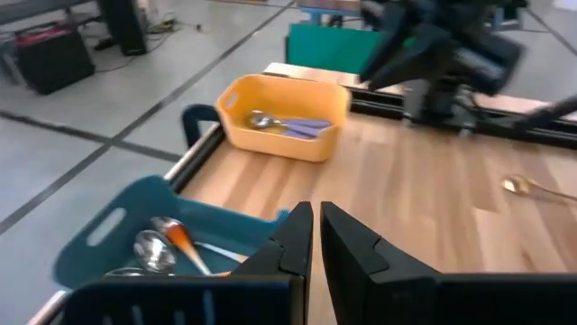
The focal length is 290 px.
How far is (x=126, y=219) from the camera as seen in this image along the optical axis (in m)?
0.327

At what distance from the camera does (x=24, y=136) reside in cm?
195.6

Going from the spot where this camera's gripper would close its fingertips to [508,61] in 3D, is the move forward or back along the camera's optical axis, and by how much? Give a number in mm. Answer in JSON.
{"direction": "forward", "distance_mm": 129}

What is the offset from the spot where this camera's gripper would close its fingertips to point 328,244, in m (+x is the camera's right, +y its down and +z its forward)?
(0.001, 0.005, -0.022)

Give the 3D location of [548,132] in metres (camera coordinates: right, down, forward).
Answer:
(0.466, -0.059, 0.521)

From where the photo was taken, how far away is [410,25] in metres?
0.291

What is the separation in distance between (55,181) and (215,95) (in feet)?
4.024

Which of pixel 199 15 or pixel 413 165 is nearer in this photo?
pixel 413 165

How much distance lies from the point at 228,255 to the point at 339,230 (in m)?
0.293

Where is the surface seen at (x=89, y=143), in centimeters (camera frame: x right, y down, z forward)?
(-131.6, -13.9, 189.6)

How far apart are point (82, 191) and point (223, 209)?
1.620 metres

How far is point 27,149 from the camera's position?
1855mm

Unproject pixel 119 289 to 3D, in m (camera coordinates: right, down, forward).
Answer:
(-0.020, 0.015, 0.034)

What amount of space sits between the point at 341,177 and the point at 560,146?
16.22 inches

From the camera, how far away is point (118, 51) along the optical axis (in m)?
3.083

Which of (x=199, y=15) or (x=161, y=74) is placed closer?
(x=161, y=74)

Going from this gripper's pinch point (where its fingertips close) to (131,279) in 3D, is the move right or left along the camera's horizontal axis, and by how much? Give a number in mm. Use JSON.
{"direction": "left", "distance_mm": 29}

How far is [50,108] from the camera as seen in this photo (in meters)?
2.229

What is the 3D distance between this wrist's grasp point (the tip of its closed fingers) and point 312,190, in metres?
0.328

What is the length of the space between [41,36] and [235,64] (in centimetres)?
155.1

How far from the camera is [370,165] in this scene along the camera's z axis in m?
0.478

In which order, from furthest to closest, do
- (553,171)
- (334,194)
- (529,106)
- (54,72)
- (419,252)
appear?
(54,72) → (529,106) → (553,171) → (334,194) → (419,252)

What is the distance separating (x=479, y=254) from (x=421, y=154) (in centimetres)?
19.1

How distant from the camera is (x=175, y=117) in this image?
6.978 feet

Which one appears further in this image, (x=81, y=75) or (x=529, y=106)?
(x=81, y=75)

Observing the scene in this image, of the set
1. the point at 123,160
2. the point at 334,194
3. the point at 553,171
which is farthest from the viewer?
the point at 123,160

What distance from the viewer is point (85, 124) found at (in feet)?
6.796
